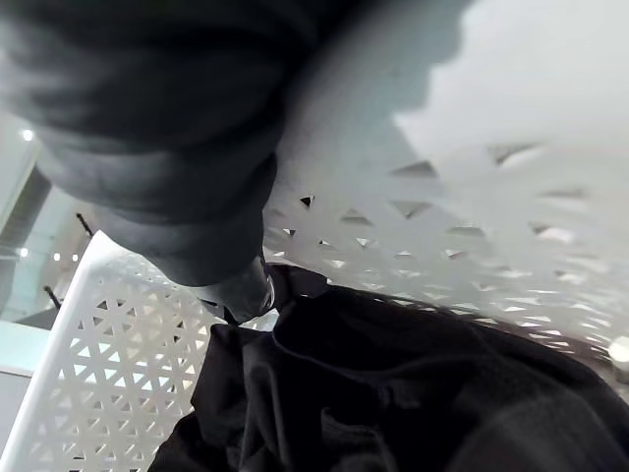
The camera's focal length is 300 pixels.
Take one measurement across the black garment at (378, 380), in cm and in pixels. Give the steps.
Actual size ≈ 20.0 cm
Opposite edges: (199, 380), (600, 380)
Size in pixels = 600 - 199 = 401 px
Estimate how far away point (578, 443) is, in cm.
11.0
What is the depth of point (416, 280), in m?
0.110
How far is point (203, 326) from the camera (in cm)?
24.7
